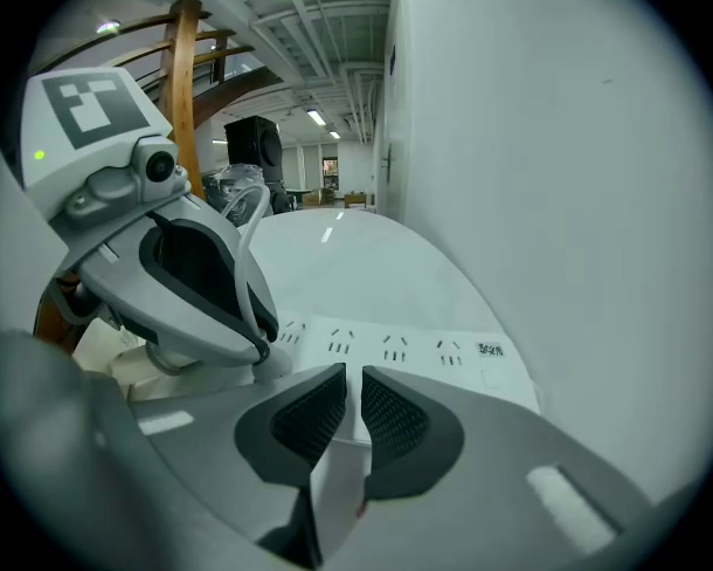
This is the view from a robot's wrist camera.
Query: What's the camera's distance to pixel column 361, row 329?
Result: 5.9 inches
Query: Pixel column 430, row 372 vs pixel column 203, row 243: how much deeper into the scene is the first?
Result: 1.0 inches
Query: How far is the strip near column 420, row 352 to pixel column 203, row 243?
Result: 6.7 inches
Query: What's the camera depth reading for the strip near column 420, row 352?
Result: 5.1 inches
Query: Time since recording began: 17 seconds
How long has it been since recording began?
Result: It has been 17 seconds since recording began.
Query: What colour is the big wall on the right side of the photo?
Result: The wall on the right is white.
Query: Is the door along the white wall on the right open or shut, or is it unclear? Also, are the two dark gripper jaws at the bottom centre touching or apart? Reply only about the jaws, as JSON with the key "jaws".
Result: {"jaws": "apart"}
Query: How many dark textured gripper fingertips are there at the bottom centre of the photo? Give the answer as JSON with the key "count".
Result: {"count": 2}
